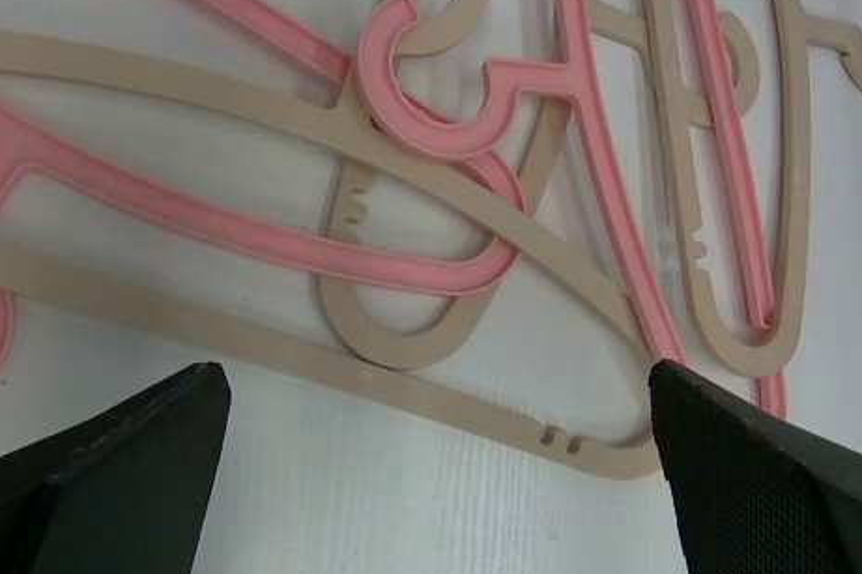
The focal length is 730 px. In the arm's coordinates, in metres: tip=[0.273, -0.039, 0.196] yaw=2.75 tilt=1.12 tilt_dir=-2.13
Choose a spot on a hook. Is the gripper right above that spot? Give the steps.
Hook: pixel (834, 34)
Where the gripper would land: (298, 416)
Error right in the image ≈ 0.320 m
Error up in the image ≈ 0.239 m
Image right, in the arm's axes = (cos(yaw), sin(yaw)) = (cos(2.75), sin(2.75)) = (-0.924, 0.382)
Image up, in the arm's axes = (-sin(yaw), cos(yaw)) = (-0.382, -0.924)
Move = error right × image right + error up × image up = 0.320 × (-0.924, 0.382) + 0.239 × (-0.382, -0.924) = (-0.387, -0.099) m
New position = tip + move = (0.273, -0.039) + (-0.387, -0.099) = (-0.114, -0.138) m
Length of the move = √((-0.387)² + (-0.099)²) = 0.399 m
Lined up (within 0.02 m)? 0.399 ≥ 0.02, so no
